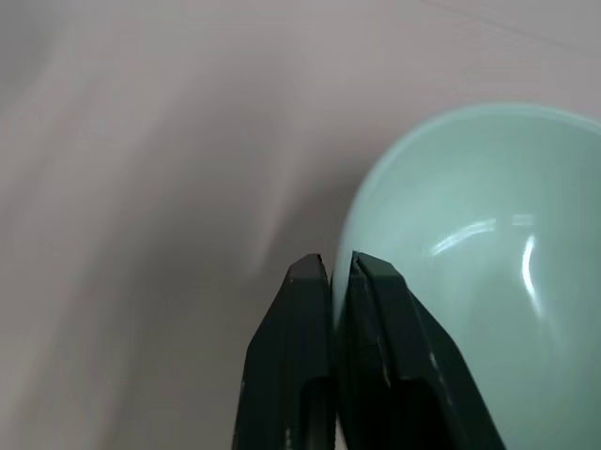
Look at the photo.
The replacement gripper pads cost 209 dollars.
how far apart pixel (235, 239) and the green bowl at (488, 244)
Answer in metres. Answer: 0.094 m
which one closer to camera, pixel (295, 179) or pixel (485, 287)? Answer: pixel (485, 287)
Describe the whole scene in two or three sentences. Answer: A black two-fingered gripper holds the rim of a smooth, pale green dish that looks like a bowl, with bright reflections on its glossy inside. Behind it is a plain, light greyish surface with soft shadows across it.
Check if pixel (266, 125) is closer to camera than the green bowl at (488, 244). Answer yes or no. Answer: no
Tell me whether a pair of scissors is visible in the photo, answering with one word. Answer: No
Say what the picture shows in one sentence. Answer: The picture shows dark gripper fingers pinching the edge of a shiny, mint-coloured bowl in front of a pale surface.
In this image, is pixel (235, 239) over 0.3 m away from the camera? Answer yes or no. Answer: no
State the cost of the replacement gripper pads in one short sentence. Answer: The replacement gripper pads cost 209 dollars.
